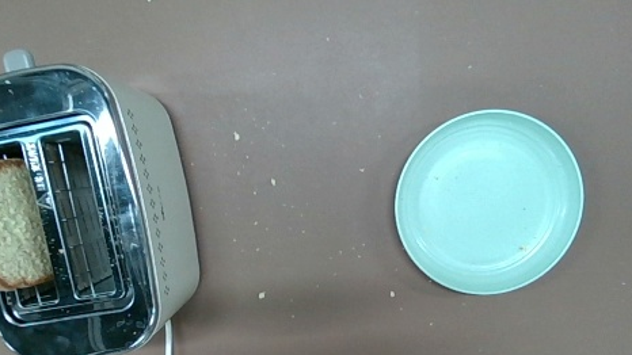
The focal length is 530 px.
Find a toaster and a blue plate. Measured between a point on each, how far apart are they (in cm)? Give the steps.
Toaster: at (96, 144), depth ≈ 42.4 cm
Blue plate: at (491, 184), depth ≈ 57.4 cm
Difference across the image ≈ 38.1 cm
Depth difference = 57.4 − 42.4 = 15.0 cm
Distance = √(difference across the image² + depth difference²) = √(38.1² + 15.0²) = 40.9 cm
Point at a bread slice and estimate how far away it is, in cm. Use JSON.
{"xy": [3, 241], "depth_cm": 41.7}
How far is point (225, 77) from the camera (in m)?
0.582
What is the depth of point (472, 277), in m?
0.588
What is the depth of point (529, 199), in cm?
57.2
